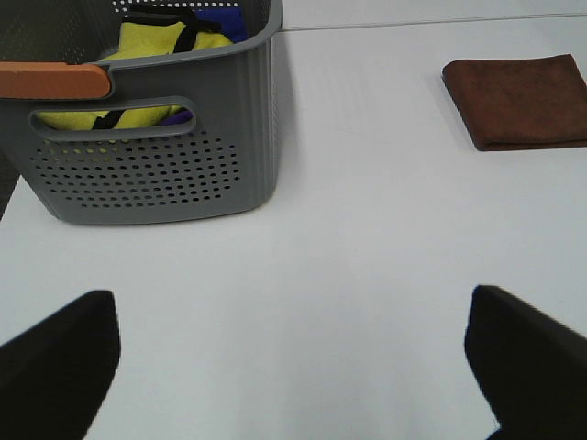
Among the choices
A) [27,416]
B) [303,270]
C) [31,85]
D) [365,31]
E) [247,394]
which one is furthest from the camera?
[365,31]

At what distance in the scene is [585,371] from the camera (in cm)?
7.9

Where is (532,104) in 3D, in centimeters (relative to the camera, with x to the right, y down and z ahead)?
(27.0, -10.8, 51.4)

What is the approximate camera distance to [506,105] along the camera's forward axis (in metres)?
0.51

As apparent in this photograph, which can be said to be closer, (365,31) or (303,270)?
(303,270)

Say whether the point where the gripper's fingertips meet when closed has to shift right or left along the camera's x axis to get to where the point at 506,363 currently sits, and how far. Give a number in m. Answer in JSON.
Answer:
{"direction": "right", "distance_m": 0.048}

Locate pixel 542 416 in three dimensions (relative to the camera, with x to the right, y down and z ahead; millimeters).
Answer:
(50, 43, 90)

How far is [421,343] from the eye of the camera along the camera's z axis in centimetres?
35.7

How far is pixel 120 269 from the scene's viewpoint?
1.334 ft

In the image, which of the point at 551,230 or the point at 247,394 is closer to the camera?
the point at 247,394

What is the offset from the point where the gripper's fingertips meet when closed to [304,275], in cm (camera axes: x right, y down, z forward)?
(1.1, 3.5, 27.7)

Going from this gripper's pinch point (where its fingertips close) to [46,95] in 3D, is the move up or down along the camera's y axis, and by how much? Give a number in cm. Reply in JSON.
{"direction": "up", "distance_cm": 9.9}

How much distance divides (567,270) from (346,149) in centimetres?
23.6

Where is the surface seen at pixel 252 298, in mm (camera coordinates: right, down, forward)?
(-33, 84, 385)

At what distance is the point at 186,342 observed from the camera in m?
0.36

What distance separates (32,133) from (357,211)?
0.922 feet

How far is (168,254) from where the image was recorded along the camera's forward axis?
1.363 ft

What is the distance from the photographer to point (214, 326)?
1.212 feet

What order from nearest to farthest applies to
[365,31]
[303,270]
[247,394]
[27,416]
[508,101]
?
[27,416] < [247,394] < [303,270] < [508,101] < [365,31]

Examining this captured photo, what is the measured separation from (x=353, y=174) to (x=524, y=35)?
1.166ft

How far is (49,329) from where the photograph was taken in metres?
0.09

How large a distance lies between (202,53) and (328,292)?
0.710ft

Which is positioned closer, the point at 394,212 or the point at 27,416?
the point at 27,416

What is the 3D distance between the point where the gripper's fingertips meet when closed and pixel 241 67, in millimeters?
225

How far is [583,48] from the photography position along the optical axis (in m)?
0.60

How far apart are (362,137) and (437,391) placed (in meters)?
0.27

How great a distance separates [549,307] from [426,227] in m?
0.12
